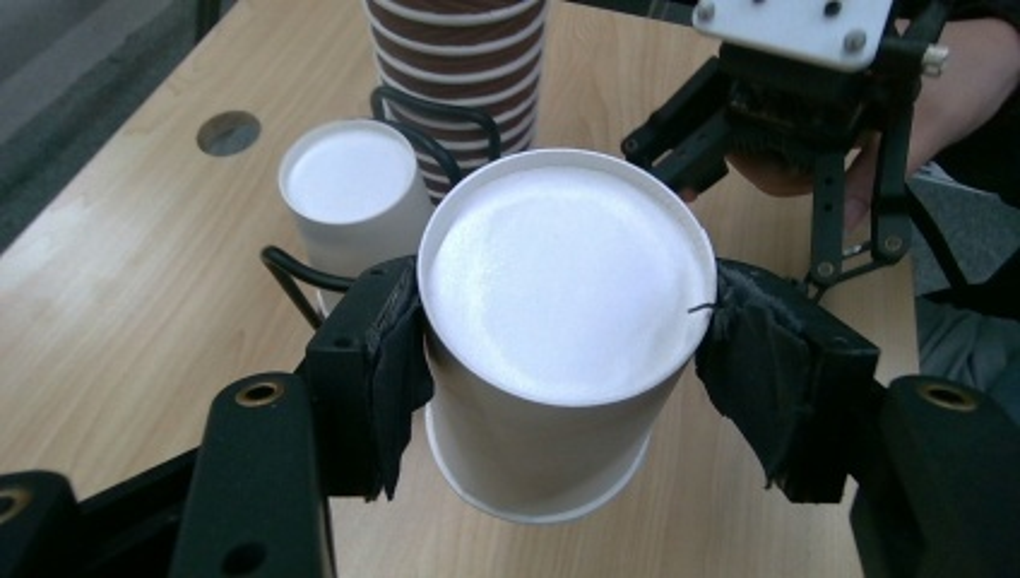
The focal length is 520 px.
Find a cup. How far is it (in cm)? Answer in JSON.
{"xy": [568, 261], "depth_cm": 10.2}
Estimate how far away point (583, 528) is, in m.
0.275
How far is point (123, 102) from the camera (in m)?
1.336
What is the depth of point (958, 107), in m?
0.210
